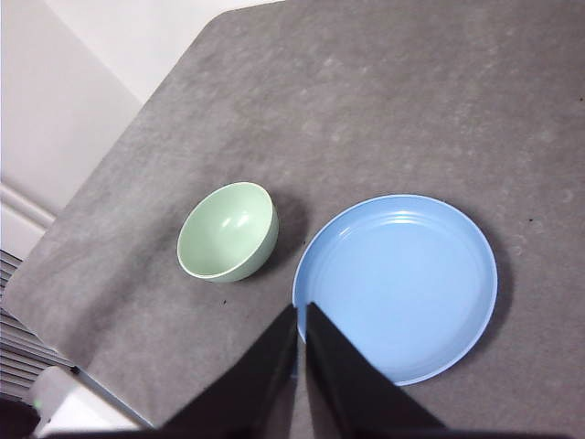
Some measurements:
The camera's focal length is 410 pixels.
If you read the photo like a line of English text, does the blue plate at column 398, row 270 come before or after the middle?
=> after
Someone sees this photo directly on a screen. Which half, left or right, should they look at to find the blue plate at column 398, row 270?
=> right
